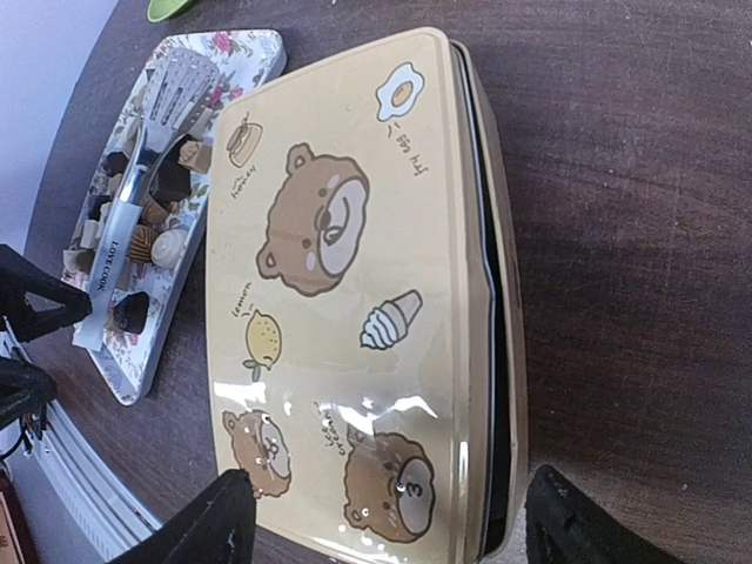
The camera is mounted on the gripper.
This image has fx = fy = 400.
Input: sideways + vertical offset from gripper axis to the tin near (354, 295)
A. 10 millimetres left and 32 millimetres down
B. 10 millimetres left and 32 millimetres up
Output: B.
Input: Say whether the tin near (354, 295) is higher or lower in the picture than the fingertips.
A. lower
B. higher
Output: B.
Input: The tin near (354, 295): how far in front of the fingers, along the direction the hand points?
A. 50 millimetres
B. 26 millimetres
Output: A.
